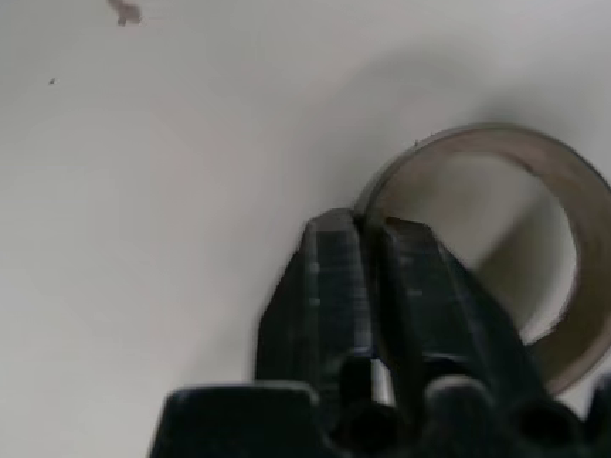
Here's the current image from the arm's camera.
camera range to pixel (209,31): 4.6 inches
camera-to-pixel (142,50) distance: 4.5 inches
pixel (306,82) depth estimate: 4.6 inches
